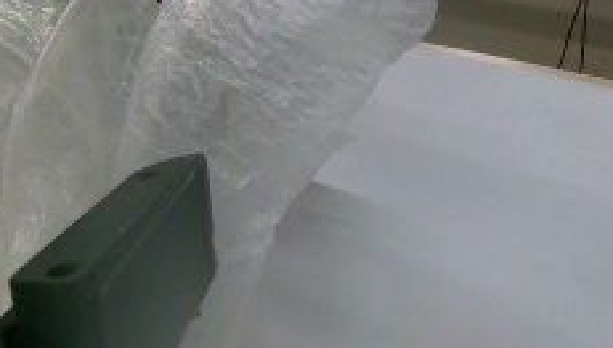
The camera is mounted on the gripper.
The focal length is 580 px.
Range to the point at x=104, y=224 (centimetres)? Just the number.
8.0
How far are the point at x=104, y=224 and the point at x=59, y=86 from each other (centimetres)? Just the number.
11.7
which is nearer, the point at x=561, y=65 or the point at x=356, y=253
point at x=356, y=253
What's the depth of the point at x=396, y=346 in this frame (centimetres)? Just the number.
23.2
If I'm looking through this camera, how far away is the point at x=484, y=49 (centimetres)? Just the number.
167.0
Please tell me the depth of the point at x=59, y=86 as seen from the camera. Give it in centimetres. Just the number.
18.3
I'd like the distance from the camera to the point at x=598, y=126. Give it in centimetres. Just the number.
37.7
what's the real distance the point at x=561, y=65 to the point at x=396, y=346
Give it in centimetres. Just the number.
151.7
